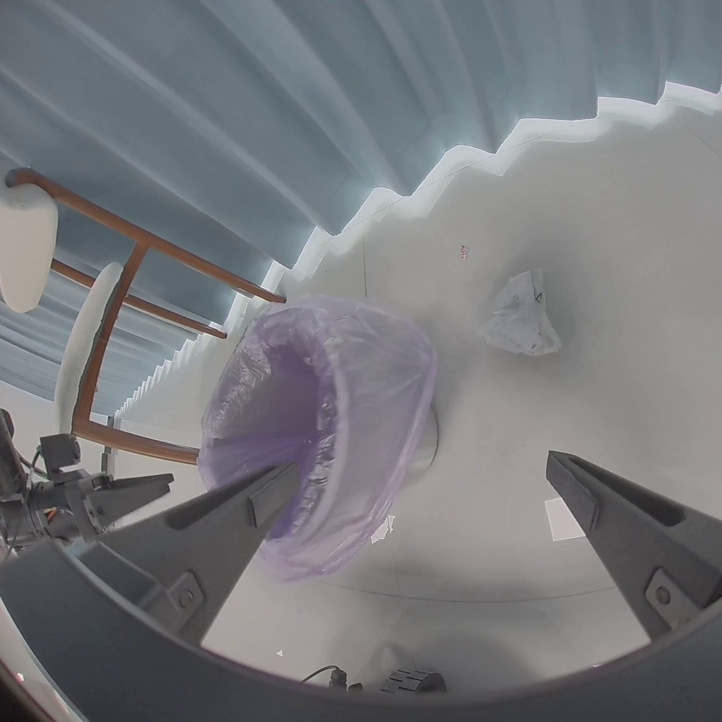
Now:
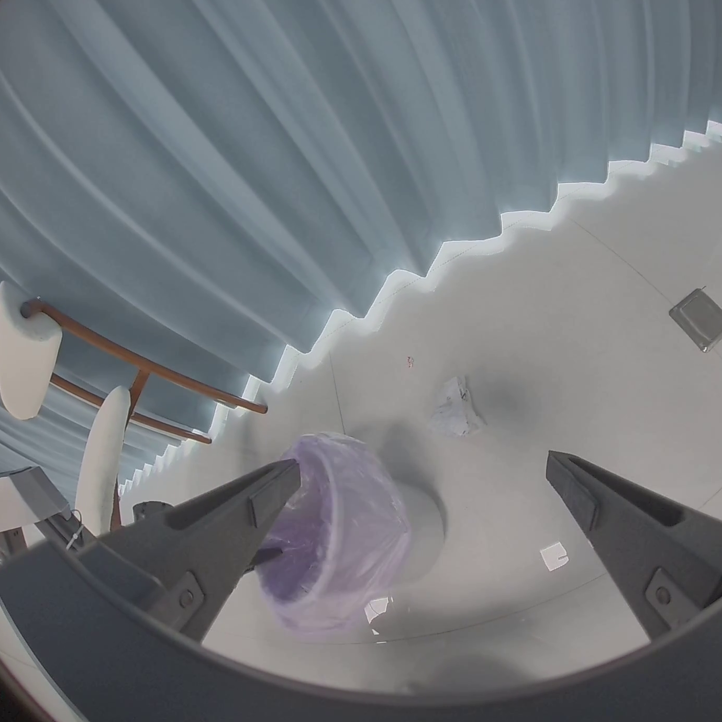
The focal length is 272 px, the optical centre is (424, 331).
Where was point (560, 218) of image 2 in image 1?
[665, 117]
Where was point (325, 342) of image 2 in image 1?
[360, 224]
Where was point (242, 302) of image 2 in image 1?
[261, 162]
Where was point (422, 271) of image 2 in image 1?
[491, 146]
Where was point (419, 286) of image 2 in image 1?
[484, 167]
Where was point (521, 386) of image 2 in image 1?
[612, 301]
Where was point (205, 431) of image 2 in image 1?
[221, 324]
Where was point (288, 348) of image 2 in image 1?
[317, 230]
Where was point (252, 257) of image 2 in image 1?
[278, 109]
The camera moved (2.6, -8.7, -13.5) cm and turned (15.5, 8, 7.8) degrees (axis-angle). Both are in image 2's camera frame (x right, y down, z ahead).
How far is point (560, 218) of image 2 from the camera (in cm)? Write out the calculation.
In image 1: (665, 117)
Lens distortion: too large to triangulate
Depth by eye ≈ 69.2 cm
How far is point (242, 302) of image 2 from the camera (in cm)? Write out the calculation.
In image 1: (261, 162)
Lens distortion: too large to triangulate
Depth by eye ≈ 56.5 cm
